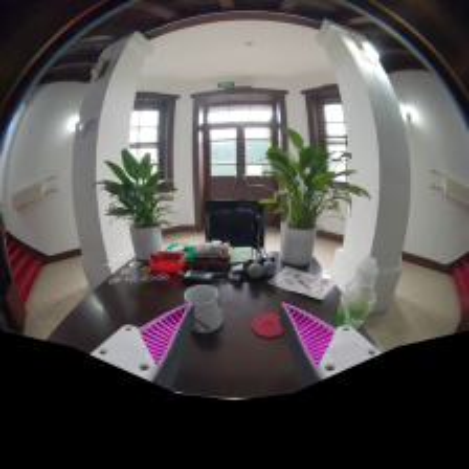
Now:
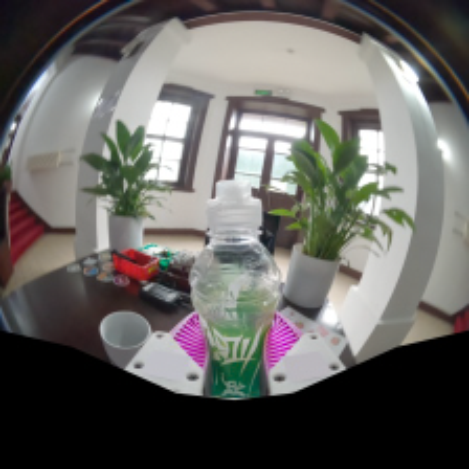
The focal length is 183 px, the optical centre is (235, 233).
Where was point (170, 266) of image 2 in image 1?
[196, 257]
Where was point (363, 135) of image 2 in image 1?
[328, 109]
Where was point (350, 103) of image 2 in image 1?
[312, 81]
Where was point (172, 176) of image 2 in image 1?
hidden
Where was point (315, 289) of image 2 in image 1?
[302, 251]
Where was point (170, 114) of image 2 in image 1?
[140, 121]
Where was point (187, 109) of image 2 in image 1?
[155, 114]
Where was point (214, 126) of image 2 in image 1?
[184, 125]
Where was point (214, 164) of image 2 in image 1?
[190, 160]
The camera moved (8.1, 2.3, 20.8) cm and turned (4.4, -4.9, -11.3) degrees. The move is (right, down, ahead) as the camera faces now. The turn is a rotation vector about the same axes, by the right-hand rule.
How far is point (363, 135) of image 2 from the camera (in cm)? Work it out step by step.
Match in image 1: (328, 109)
Lens distortion: too large to triangulate
Depth ≈ 233.0 cm
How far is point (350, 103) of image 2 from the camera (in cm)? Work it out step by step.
Match in image 1: (312, 81)
Lens distortion: too large to triangulate
Depth ≈ 224.3 cm
